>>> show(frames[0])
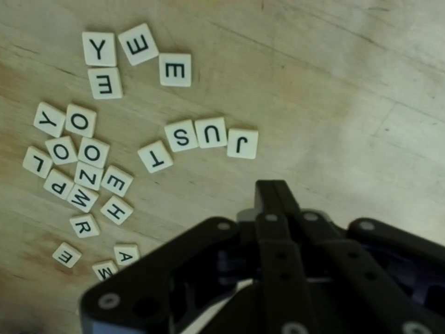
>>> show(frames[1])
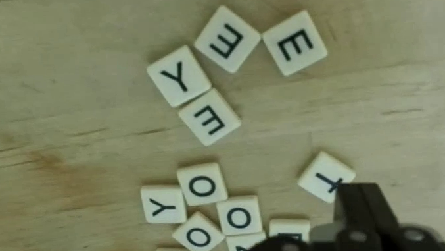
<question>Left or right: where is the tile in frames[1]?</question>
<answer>Right.</answer>
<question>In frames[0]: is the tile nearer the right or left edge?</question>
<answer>Left.</answer>
